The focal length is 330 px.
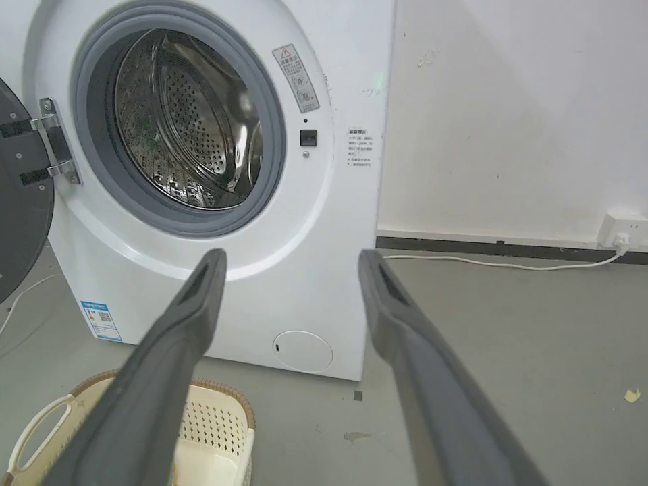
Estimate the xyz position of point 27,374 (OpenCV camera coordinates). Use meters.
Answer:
(-0.652, 0.294, 0.642)

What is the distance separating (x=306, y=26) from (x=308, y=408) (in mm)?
606

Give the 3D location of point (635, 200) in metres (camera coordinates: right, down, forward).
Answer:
(0.812, -0.111, 0.934)

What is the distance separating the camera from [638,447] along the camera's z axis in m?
0.570

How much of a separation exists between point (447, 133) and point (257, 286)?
0.667m

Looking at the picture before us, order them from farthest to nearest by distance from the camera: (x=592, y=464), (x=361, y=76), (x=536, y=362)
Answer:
(x=536, y=362) → (x=592, y=464) → (x=361, y=76)

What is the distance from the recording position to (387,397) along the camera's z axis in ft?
2.120

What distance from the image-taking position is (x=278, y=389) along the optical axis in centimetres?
65.1

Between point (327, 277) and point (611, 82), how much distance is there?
2.706 ft

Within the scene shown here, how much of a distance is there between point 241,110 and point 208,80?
102mm

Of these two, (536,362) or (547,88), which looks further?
(547,88)

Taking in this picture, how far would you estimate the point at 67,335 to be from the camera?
0.742 metres

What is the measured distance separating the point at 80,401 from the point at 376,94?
0.600m

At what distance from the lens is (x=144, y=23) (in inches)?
15.22

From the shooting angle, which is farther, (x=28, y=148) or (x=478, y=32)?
(x=478, y=32)

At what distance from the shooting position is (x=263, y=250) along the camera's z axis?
1.737 ft

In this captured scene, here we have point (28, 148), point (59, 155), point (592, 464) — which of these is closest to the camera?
point (28, 148)

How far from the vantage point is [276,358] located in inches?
25.09

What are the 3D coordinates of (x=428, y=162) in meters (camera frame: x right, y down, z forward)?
(0.283, -0.223, 0.949)

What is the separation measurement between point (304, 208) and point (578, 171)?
0.817m

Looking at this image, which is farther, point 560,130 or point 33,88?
point 560,130

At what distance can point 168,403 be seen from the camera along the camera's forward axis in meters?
0.064

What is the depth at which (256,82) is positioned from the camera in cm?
40.2
